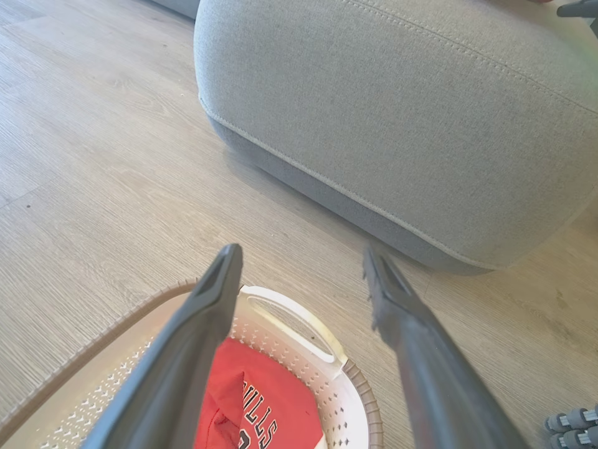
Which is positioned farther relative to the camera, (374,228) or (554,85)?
(374,228)

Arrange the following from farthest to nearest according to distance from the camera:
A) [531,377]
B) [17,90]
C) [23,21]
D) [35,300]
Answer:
[23,21], [17,90], [531,377], [35,300]

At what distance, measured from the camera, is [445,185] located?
1.192 ft

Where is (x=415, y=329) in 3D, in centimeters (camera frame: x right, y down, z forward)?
(2.8, 2.6, 7.4)

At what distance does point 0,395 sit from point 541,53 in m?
0.676

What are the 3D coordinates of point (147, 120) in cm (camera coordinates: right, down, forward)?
(-32.1, -22.0, 64.6)

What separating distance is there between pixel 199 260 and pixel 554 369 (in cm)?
59.7

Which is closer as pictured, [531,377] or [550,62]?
[550,62]

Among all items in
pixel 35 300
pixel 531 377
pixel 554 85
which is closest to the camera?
pixel 554 85

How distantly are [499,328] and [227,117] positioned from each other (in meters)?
0.571

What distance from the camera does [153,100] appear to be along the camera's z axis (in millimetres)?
694

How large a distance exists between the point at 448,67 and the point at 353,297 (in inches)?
13.39

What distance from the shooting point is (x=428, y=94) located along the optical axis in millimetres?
322

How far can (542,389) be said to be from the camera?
0.448m

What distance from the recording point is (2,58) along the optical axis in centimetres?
67.9

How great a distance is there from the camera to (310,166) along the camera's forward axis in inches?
18.16

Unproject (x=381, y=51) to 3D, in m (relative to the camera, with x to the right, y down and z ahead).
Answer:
(0.090, -0.191, 0.325)

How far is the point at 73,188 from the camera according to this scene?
50.9 centimetres

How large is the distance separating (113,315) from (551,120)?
1.803 feet

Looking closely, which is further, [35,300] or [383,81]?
[35,300]

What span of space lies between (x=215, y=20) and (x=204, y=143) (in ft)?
0.912

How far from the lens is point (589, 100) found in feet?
0.901

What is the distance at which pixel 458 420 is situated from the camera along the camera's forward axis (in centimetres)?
5.5
